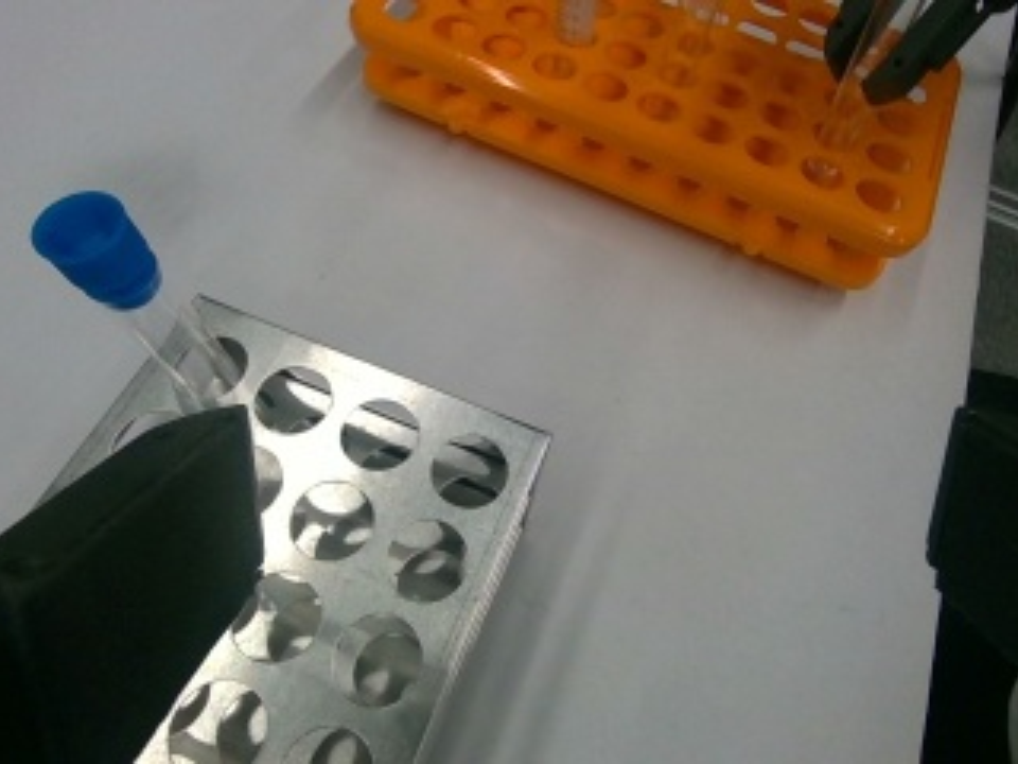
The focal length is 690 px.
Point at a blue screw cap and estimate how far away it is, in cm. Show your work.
Location: (87, 240)
Edges: (71, 280), (129, 221)
Apparent span = sqrt((129 - 71)**2 + (280 - 221)**2) = 83 px
Physical span ~ 1.5 cm
Distance = focal length * physical span / apparent span = 690 * 1.5 / 83 = 12.5 cm
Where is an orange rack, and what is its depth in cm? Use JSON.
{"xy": [679, 128], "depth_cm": 26.4}
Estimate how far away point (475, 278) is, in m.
0.28
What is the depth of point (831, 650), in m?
0.23
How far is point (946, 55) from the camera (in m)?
0.23
